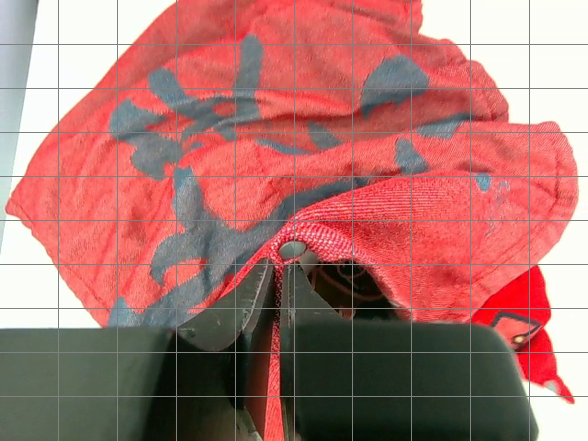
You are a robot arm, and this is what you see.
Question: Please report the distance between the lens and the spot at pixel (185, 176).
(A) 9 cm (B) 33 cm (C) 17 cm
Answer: (B)

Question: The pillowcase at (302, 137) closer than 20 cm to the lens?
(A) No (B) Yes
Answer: (A)

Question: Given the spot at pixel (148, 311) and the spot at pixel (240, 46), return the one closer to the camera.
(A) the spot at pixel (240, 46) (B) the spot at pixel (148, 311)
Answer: (B)

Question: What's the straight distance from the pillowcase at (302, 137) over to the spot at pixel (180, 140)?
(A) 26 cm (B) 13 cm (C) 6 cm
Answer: (B)

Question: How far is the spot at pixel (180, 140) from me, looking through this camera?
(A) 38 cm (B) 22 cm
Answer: (A)

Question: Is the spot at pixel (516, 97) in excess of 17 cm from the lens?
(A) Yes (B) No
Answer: (A)

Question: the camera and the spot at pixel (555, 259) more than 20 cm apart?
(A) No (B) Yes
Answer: (B)

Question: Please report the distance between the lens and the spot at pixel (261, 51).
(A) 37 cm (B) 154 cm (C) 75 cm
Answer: (A)

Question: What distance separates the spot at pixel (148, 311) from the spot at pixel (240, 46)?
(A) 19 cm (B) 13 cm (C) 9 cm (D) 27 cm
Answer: (D)

